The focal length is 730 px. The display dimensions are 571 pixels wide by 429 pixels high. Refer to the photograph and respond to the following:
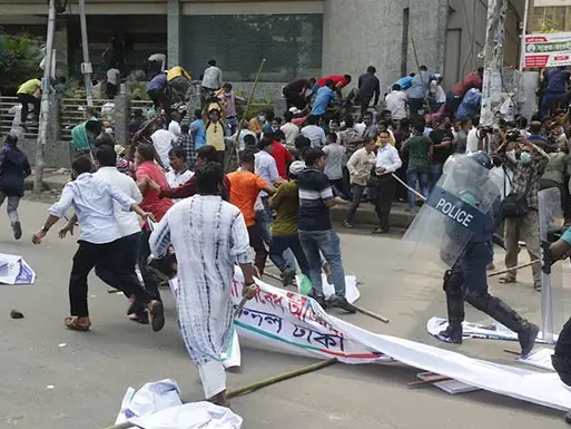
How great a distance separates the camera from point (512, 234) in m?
8.73

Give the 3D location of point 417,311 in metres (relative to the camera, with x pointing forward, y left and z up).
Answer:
(7.52, -1.36, -0.99)

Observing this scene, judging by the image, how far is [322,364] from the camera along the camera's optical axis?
19.0ft

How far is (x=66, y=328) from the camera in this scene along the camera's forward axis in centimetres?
669

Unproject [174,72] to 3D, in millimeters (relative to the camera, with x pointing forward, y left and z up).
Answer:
(16655, 2519, 3200)

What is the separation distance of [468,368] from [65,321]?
3.68 metres

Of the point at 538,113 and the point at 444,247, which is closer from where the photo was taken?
the point at 444,247

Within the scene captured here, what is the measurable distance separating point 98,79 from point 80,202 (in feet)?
60.3

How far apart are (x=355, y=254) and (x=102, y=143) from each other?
3799mm

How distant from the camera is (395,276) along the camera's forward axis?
29.4ft

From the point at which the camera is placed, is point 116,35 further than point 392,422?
Yes

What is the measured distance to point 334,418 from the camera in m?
4.87

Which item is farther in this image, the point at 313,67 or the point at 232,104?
the point at 313,67

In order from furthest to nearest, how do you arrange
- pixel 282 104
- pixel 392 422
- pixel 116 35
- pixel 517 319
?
pixel 116 35
pixel 282 104
pixel 517 319
pixel 392 422

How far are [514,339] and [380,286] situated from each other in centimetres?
225

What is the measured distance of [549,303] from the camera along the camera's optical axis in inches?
242

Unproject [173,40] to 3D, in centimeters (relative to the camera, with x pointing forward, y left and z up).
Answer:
(2243, 343, 529)

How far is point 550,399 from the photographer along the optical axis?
16.3ft

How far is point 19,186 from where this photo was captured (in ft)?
35.0

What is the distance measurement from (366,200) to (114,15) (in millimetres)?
14788

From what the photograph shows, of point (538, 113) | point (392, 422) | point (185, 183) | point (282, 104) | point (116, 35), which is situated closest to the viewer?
point (392, 422)

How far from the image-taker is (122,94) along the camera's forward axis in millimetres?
16950

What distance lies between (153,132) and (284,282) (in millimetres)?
6742
